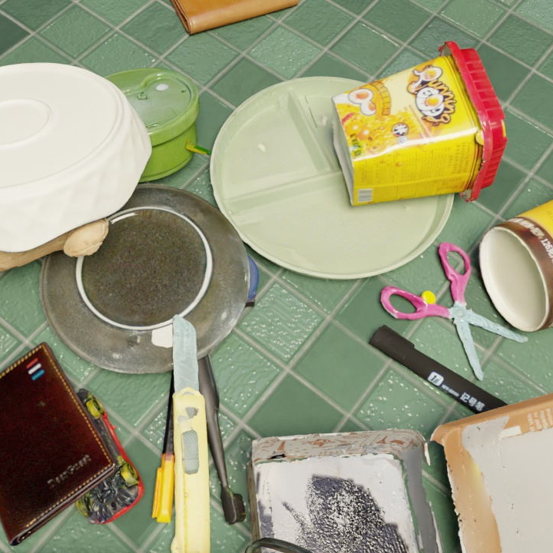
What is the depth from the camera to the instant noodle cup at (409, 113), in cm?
61.5
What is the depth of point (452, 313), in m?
0.614
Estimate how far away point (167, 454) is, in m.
0.551
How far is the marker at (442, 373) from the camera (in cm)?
58.9
